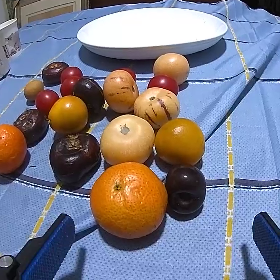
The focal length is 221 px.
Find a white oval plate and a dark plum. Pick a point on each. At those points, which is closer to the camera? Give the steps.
White oval plate: at (152, 32), depth ~ 37.3 cm
Dark plum: at (185, 190), depth ~ 13.5 cm
Compare the depths: 13.5 < 37.3
Closer: dark plum
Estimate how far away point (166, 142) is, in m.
0.16
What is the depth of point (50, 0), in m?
1.09
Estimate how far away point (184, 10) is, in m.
0.40
